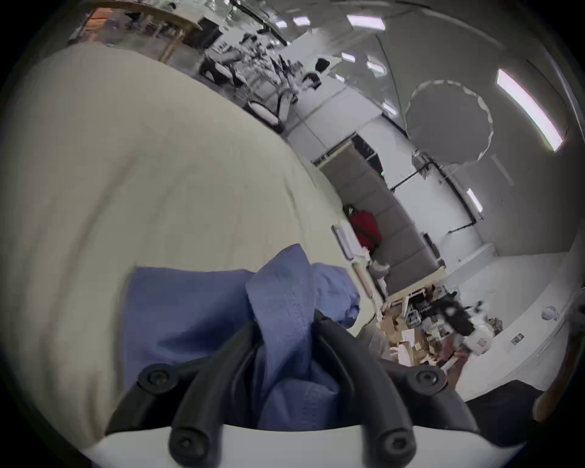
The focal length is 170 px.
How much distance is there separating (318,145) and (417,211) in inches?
196.66

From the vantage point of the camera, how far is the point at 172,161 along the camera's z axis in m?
0.23

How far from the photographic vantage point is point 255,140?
0.61 metres

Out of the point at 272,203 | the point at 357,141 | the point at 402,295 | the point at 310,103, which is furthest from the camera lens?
the point at 357,141

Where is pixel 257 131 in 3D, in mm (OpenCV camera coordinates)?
(-165, -479, 700)

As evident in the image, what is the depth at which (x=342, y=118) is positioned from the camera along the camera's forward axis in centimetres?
250.5

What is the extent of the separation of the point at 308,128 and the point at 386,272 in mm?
3064

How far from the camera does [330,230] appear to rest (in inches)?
27.39

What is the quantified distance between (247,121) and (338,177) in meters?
0.78

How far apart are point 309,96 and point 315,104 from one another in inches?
16.01

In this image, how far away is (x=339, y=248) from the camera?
0.66 m

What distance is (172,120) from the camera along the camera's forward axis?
0.902 feet

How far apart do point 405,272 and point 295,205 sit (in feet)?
2.52

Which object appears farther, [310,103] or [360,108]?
[310,103]

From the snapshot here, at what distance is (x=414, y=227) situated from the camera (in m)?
0.86

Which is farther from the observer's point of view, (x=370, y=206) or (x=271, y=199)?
(x=370, y=206)

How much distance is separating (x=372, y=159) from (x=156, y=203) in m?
4.68

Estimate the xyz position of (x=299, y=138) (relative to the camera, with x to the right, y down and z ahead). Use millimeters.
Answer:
(127, -1842, 2981)

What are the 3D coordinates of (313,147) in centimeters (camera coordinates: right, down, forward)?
(37.2, -155.3, 280.7)

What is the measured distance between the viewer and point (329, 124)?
2.64 m

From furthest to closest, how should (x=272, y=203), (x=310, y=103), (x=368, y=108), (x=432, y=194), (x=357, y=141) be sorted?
(x=432, y=194) → (x=357, y=141) → (x=310, y=103) → (x=368, y=108) → (x=272, y=203)

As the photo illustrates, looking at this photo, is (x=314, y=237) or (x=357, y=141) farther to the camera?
(x=357, y=141)

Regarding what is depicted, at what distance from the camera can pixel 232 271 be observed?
220mm
